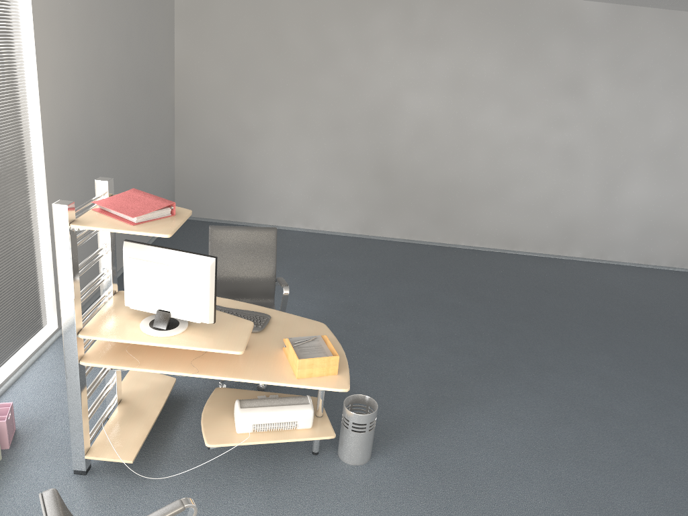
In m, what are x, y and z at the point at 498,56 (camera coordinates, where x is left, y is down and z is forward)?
(-1.76, -2.29, 6.77)

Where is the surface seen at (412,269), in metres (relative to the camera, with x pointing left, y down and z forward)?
(-0.77, 0.13, 6.72)

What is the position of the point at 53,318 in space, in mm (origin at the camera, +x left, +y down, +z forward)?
(2258, 472, 4629)

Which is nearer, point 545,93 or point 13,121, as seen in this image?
point 13,121

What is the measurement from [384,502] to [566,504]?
1.08 meters

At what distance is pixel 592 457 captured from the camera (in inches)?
154

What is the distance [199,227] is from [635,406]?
509cm

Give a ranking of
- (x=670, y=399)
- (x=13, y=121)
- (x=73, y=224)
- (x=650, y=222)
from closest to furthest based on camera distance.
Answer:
(x=73, y=224)
(x=13, y=121)
(x=670, y=399)
(x=650, y=222)

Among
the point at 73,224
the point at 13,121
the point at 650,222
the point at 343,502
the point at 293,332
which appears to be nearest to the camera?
the point at 73,224

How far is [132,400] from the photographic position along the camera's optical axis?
12.3 ft

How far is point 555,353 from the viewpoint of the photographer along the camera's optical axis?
519cm

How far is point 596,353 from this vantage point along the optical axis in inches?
208

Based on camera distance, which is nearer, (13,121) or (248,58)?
(13,121)

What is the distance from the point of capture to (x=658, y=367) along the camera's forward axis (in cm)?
515

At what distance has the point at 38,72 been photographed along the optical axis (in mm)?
3986

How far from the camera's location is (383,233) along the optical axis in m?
7.56

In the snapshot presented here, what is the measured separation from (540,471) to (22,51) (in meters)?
4.28

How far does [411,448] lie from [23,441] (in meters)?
2.34

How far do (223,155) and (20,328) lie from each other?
142 inches

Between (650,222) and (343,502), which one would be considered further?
(650,222)

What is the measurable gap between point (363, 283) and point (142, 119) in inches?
110

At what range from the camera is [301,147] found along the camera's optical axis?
7.20 meters

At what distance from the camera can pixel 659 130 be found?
7001mm
